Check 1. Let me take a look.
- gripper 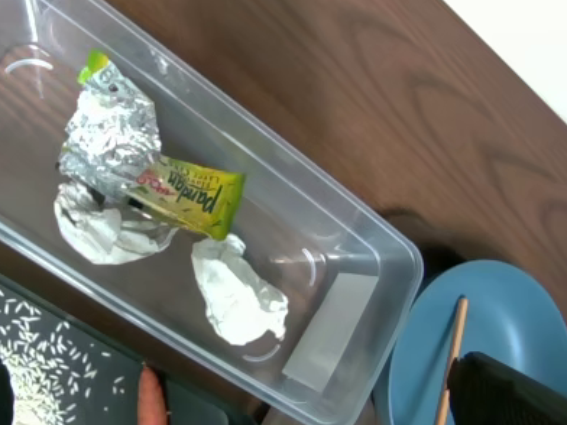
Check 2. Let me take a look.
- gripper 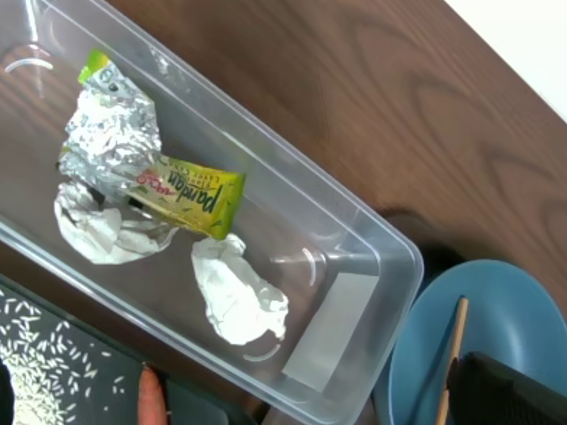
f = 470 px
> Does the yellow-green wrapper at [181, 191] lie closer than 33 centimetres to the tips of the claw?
Yep
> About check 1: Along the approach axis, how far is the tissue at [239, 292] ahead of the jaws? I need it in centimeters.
19.9 centimetres
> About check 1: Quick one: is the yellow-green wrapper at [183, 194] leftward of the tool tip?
Yep
